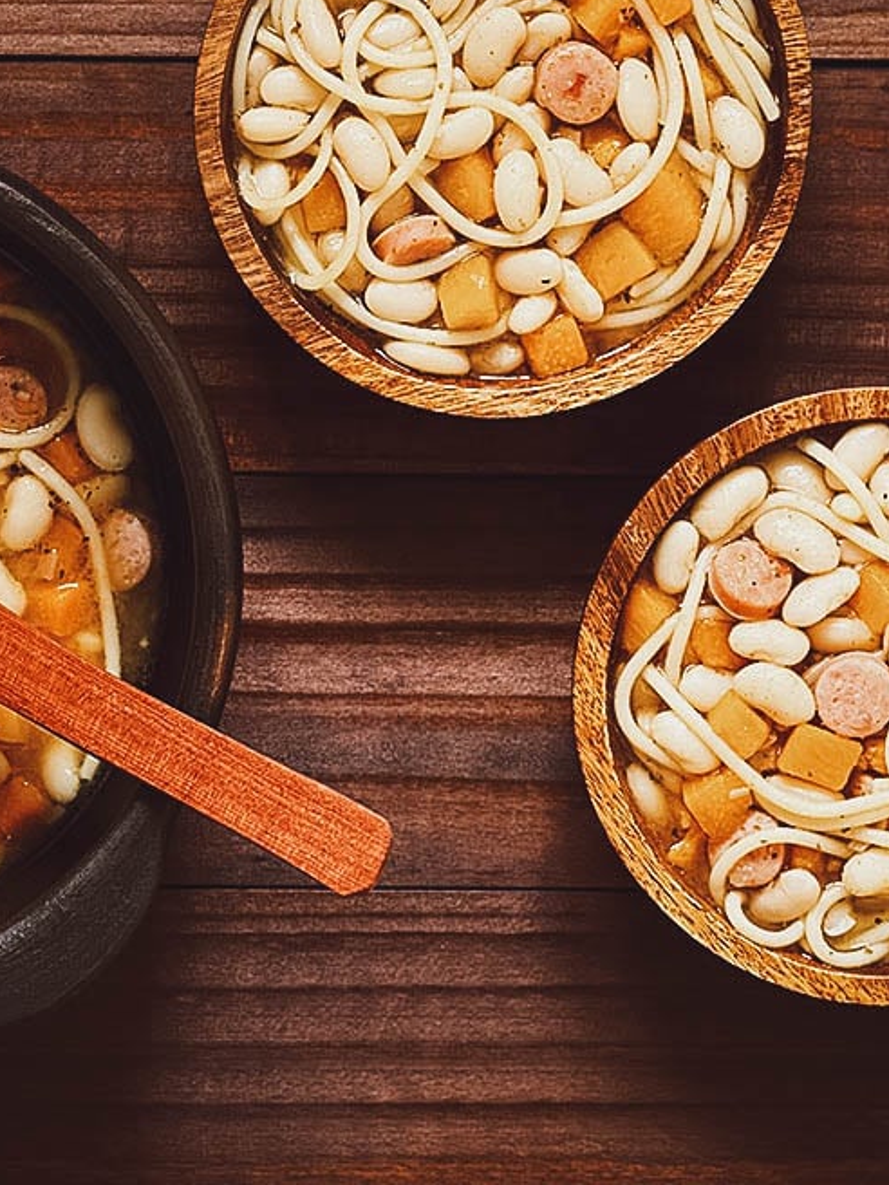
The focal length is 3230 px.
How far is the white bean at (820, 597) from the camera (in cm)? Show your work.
Endpoints: (783, 621), (856, 571)
Actual span ≈ 2.1 cm
Span in pixels = sqrt((856 - 783)^2 + (621 - 571)^2) = 88 px
Distance = focal length * actual span / span in pixels = 3230 * 2.1 / 88 = 77.1 cm
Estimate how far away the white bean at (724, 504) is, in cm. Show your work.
Endpoints: (698, 532), (764, 470)
Actual span ≈ 2.2 cm
Span in pixels = sqrt((764 - 698)^2 + (532 - 470)^2) = 91 px
Distance = focal length * actual span / span in pixels = 3230 * 2.2 / 91 = 78.1 cm
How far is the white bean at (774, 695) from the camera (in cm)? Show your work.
Endpoints: (741, 669), (812, 719)
Actual span ≈ 2.1 cm
Span in pixels = sqrt((812 - 741)^2 + (719 - 669)^2) = 87 px
Distance = focal length * actual span / span in pixels = 3230 * 2.1 / 87 = 78.0 cm
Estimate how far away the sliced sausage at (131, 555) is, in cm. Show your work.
Endpoints: (121, 508), (136, 588)
Actual span ≈ 1.9 cm
Span in pixels = sqrt((136 - 121)^2 + (588 - 508)^2) = 81 px
Distance = focal length * actual span / span in pixels = 3230 * 1.9 / 81 = 75.8 cm
